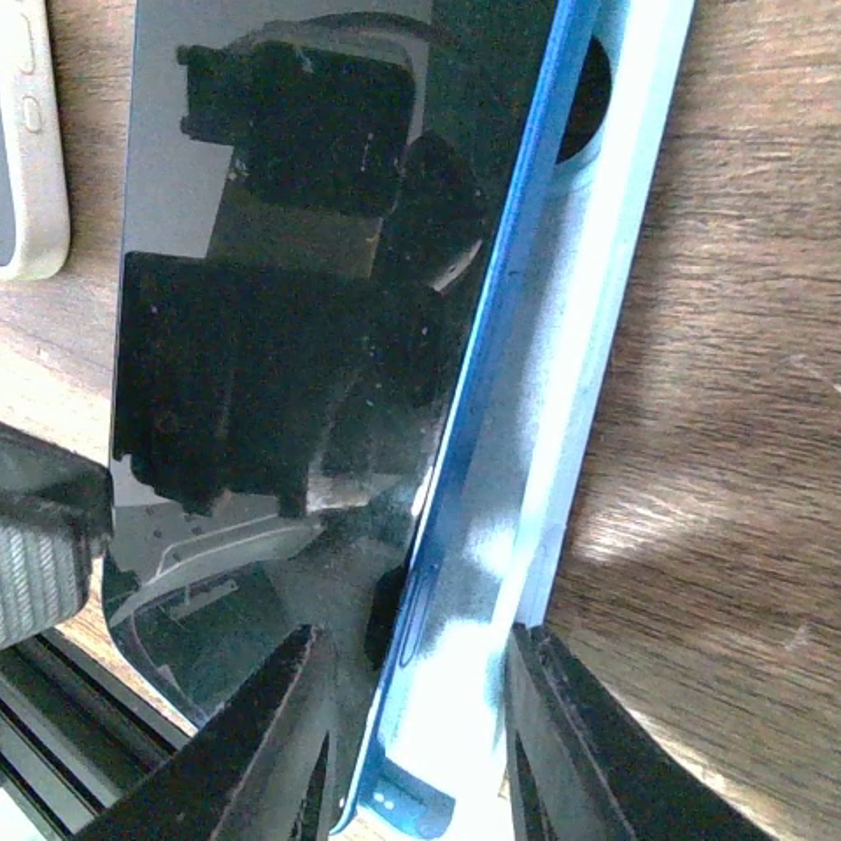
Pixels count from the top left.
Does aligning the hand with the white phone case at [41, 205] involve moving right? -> No.
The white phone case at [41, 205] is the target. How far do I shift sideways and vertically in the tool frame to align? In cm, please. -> Left by 8.6 cm / up by 5.1 cm.
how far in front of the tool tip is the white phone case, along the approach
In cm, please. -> 8.7 cm.
